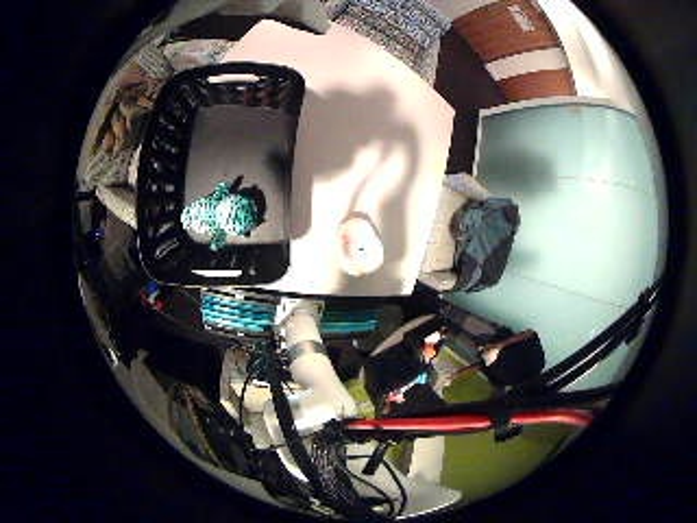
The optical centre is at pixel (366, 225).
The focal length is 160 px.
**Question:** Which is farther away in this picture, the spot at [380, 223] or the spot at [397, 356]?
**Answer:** The spot at [397, 356].

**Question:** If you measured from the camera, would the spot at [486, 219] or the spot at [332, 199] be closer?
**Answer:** The spot at [332, 199].

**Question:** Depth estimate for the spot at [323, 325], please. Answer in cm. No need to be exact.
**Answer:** 47 cm.

